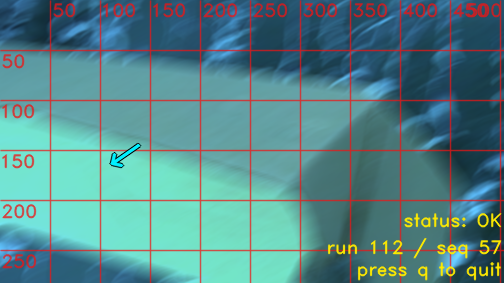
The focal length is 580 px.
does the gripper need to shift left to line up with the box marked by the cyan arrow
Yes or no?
yes
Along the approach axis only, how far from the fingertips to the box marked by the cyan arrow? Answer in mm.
approximately 32 mm
